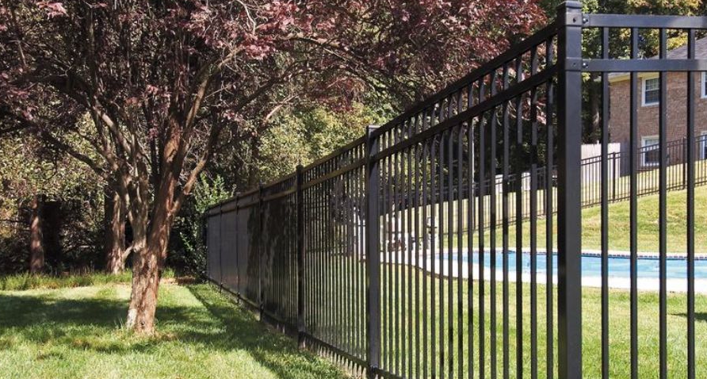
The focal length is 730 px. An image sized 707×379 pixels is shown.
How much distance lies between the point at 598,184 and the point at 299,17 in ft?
56.2

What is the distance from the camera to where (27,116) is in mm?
7827

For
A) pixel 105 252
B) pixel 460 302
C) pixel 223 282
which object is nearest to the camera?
pixel 460 302

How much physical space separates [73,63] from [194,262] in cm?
1256

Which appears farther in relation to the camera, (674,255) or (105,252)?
(105,252)

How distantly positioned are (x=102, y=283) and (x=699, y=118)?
55.1 feet

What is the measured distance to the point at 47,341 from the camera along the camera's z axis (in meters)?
7.91

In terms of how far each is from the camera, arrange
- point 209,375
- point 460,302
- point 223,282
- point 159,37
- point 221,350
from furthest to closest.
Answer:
point 223,282 → point 159,37 → point 221,350 → point 209,375 → point 460,302

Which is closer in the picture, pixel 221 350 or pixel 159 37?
pixel 221 350

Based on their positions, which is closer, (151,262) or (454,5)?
(454,5)

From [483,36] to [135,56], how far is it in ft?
14.4

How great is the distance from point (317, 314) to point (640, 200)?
1684 cm

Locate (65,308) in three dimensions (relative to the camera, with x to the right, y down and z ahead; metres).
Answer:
(-4.67, 1.92, 11.78)

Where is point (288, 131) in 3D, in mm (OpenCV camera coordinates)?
(-1897, -1711, 21348)

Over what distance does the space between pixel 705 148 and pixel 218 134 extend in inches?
633

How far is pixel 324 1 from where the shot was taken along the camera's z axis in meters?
7.05

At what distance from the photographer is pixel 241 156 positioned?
2086 centimetres

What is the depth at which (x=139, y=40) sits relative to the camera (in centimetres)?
900

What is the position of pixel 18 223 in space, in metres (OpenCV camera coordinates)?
(-12.84, 1.29, 27.84)

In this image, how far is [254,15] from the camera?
6.94m

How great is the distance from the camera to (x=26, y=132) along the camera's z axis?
8.87 m

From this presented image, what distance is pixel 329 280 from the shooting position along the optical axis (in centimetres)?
635

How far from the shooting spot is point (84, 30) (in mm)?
8238
